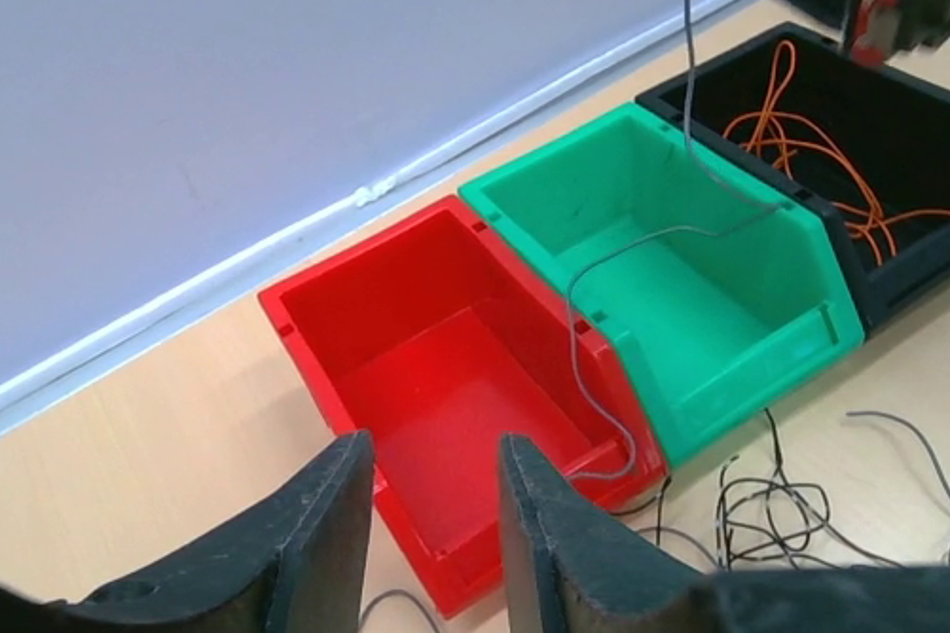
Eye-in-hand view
The straight-line distance between the gripper tips and the black bin located at (931,146) is 38.3 centimetres.
The green bin located at (715,325) lies at roughly 41.0 centimetres from the camera.
The lateral correction needed for the green bin located at (715,325) is to the right.
